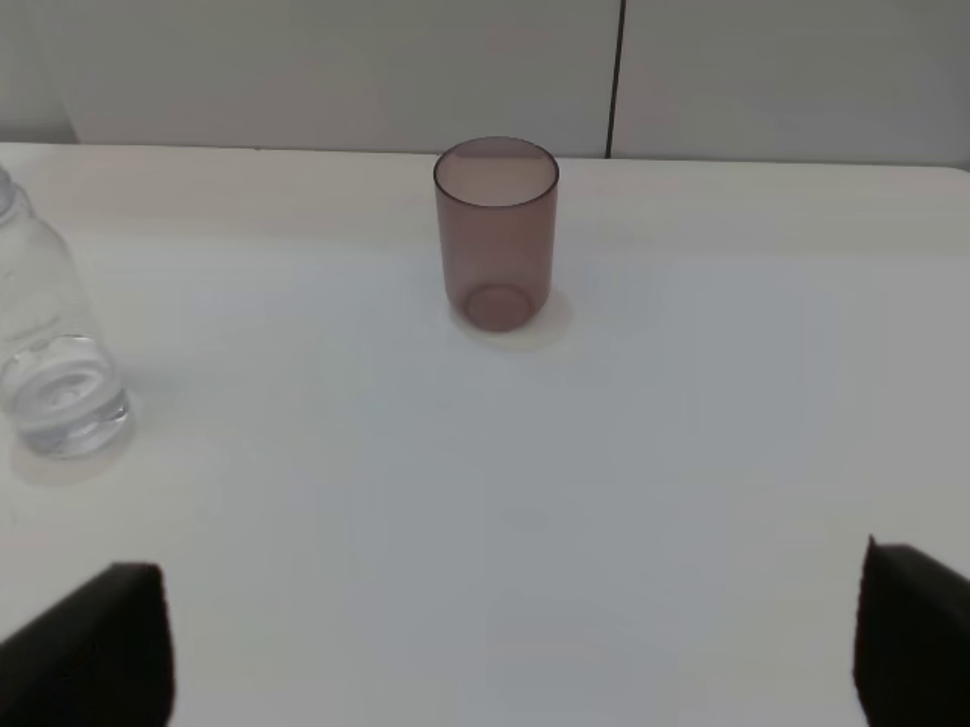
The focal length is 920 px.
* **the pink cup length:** 11.5 centimetres
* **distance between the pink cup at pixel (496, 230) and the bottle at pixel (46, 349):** 23.3 centimetres
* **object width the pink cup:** 6.5 centimetres
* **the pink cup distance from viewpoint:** 50.0 centimetres
